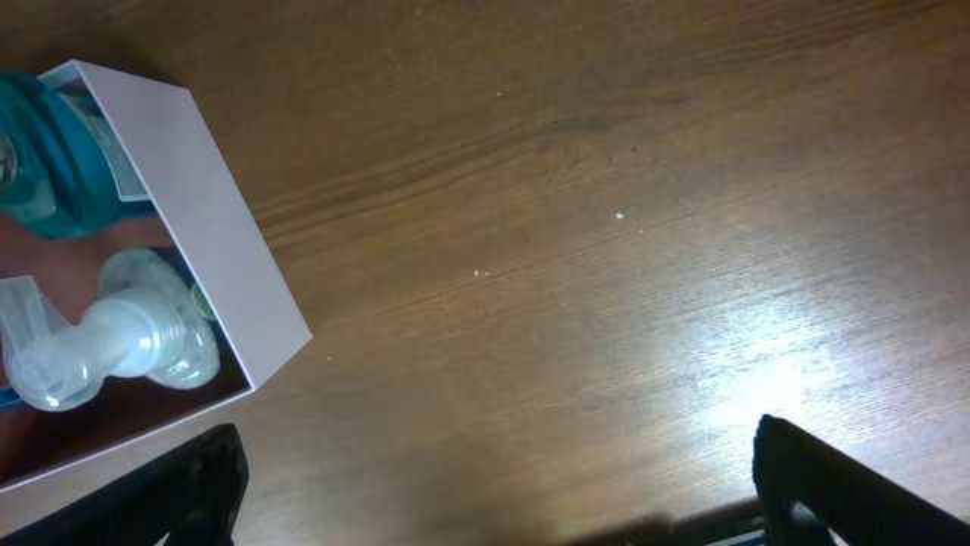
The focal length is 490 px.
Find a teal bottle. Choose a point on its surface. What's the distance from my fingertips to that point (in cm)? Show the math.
Where the fingertips would meet: at (479, 452), depth: about 9.5 cm
Teal bottle: at (71, 190), depth: about 22.4 cm
Forward = object depth - fingertip depth = 22.4 - 9.5 = 12.9 cm
Right of the fingertips: about -18.8 cm
Down from the fingertips: about -7.2 cm
Straight-line distance = sqrt(forward^2 + right^2 + down^2) = sqrt(12.9^2 + (-18.8)^2 + (-7.2)^2) = 23.9 cm
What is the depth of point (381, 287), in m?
0.357
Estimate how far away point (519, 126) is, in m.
0.331
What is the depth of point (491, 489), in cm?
38.9
